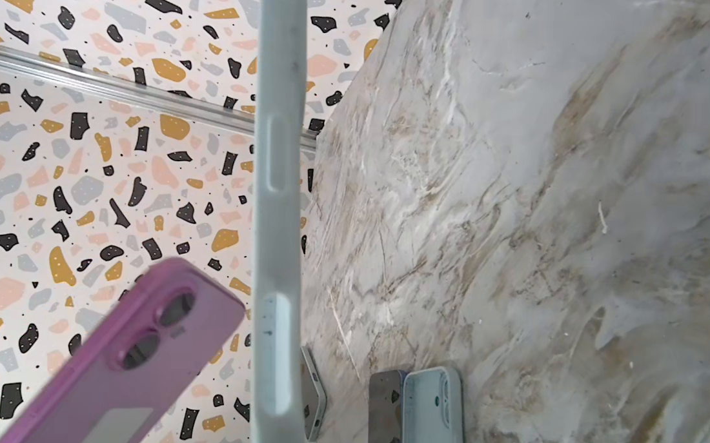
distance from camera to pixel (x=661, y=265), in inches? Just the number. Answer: 9.3
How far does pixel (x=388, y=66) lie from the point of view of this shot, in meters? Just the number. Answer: 0.639
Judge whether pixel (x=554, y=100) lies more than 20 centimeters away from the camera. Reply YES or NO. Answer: YES.
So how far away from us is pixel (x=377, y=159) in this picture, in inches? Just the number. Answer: 23.8
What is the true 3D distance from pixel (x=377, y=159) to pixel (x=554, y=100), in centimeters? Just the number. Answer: 29.6
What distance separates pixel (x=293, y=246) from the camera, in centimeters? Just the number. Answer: 9.2
